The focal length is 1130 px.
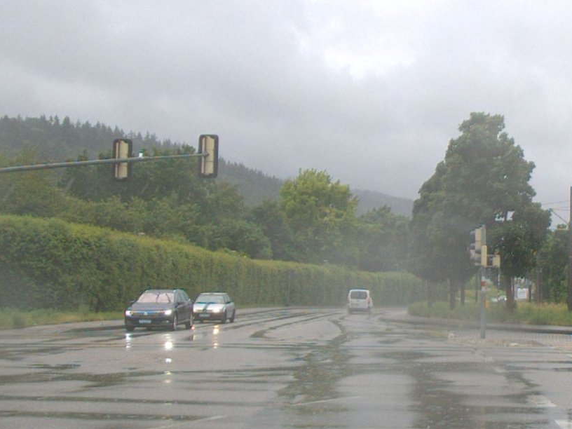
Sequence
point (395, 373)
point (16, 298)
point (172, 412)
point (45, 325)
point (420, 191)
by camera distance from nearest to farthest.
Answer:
1. point (172, 412)
2. point (395, 373)
3. point (45, 325)
4. point (16, 298)
5. point (420, 191)

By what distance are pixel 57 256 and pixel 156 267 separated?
13074 mm

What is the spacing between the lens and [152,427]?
1209 cm

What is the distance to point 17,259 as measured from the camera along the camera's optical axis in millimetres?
49651

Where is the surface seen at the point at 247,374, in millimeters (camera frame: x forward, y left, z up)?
(19453, 659, -2607)

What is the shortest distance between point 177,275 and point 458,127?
22.0 metres

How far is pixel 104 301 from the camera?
2170 inches

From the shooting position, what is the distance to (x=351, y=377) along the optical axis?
1886cm

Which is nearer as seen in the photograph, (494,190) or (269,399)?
(269,399)

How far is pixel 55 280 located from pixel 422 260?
21549mm

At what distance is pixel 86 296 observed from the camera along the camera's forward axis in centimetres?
5301

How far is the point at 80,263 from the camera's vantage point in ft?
173

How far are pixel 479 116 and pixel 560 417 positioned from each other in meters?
41.8

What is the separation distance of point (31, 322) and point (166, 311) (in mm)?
5211

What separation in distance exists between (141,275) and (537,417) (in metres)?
47.9

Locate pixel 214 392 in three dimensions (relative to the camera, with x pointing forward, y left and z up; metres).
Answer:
(15.86, 0.99, -2.37)

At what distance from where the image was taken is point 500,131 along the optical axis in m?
54.6

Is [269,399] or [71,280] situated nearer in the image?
[269,399]

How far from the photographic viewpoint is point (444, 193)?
173ft

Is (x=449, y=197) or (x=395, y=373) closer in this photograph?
(x=395, y=373)

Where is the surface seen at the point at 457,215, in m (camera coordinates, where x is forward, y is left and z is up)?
(53.01, -8.07, -0.02)

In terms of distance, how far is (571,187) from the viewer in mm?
63195

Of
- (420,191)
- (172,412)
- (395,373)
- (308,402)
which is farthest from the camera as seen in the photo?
(420,191)
